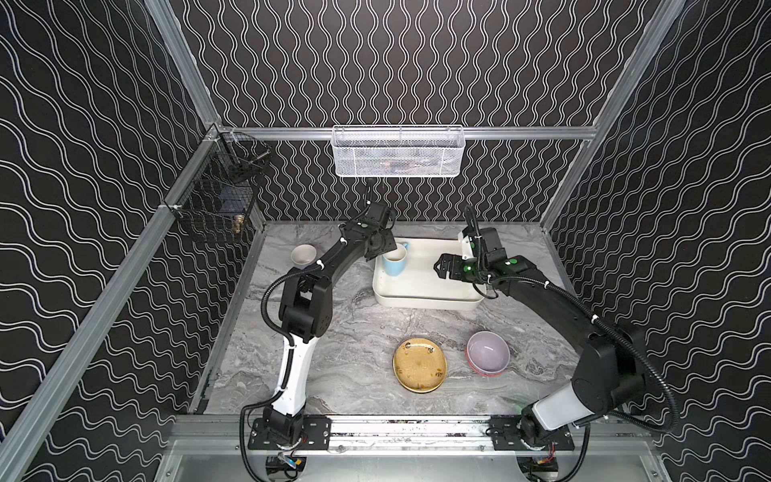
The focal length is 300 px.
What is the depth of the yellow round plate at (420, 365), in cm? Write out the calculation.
Physical size ≈ 14.5 cm
Edges: (405, 342), (434, 388)
Size in the image = sqrt((434 - 405)^2 + (388 - 342)^2) = 54 px
Depth = focal length * physical size / size in the image = 300 * 14.5 / 54 = 80.6 cm
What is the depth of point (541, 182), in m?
1.113
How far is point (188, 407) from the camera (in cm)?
83.8
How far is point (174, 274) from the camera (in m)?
0.764
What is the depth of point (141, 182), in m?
0.666
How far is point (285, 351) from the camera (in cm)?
61.4
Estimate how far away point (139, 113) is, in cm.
65.6
